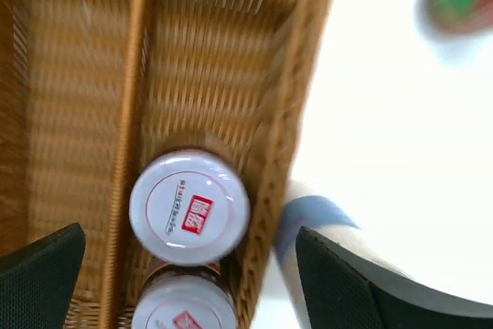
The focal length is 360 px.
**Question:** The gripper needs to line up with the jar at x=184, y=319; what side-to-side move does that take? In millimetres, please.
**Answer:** Left 5 millimetres

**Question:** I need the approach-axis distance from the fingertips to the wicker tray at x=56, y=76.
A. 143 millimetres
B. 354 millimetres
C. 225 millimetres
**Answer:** A. 143 millimetres

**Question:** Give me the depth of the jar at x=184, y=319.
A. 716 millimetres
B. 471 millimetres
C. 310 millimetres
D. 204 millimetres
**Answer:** D. 204 millimetres

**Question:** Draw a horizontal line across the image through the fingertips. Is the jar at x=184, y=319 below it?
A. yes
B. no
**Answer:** A. yes

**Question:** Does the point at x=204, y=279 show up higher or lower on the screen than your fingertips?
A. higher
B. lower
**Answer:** B. lower

